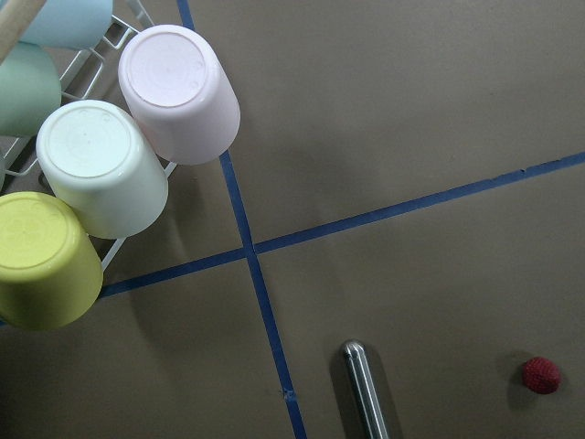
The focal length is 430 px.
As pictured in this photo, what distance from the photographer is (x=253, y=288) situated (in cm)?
38.7

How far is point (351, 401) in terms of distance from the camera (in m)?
0.382

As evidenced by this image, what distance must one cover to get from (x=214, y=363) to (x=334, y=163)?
21.2cm

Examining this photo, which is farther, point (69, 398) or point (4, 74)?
point (69, 398)

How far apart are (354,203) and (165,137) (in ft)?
0.621

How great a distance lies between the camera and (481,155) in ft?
1.296

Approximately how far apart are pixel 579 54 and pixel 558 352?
28.1 cm

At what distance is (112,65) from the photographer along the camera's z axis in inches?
15.40

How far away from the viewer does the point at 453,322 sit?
38.7cm

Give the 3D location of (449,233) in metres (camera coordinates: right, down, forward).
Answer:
(0.144, 0.011, 0.391)

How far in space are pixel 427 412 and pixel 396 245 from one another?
15.3cm

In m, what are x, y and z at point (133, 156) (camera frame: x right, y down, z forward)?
(-0.091, -0.037, 0.244)

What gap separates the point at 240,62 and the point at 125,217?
200mm

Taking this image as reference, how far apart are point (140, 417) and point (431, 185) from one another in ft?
1.107

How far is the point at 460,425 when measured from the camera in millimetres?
382

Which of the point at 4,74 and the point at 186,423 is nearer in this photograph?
the point at 4,74

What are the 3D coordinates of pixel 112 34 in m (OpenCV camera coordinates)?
(-0.166, -0.173, 0.392)

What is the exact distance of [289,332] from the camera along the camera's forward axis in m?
0.385

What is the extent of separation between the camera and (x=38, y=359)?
1.249ft

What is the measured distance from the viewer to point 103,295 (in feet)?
1.263

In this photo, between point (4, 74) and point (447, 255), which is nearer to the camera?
point (4, 74)
